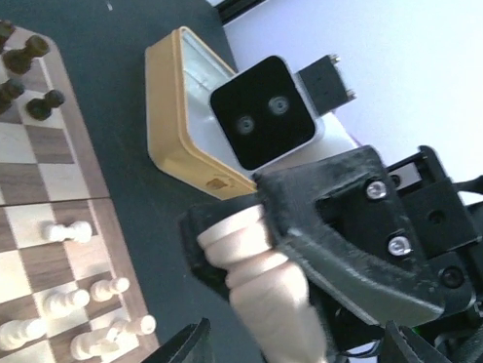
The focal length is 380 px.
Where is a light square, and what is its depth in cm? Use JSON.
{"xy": [29, 220], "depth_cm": 25.0}
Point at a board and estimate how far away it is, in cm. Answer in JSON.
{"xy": [43, 177], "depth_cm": 26.9}
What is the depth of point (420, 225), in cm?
14.5
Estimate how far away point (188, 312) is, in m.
0.39
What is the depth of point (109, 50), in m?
0.42
